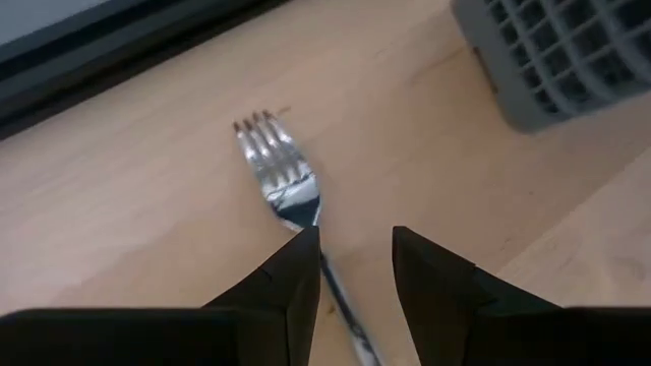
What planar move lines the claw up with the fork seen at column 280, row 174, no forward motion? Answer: 2.9 cm left, then 1.4 cm up
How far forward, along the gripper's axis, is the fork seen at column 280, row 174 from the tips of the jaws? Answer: 3.0 cm
